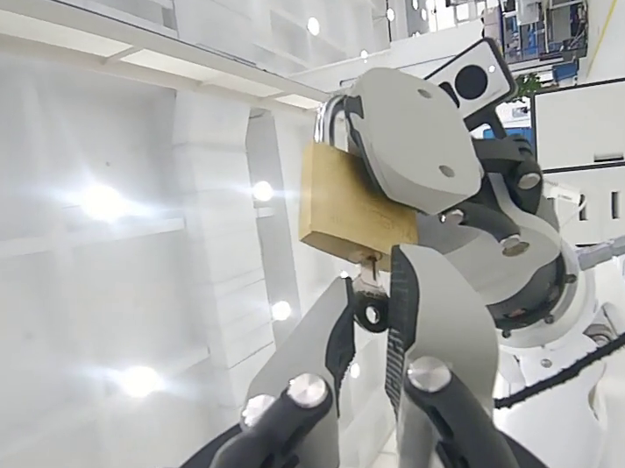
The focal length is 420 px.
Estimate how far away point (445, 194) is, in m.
0.164
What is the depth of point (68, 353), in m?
3.100
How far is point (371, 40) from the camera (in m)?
7.080
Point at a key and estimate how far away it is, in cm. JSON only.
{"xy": [368, 306], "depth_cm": 14.8}
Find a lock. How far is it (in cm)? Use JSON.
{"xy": [354, 203], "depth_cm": 15.6}
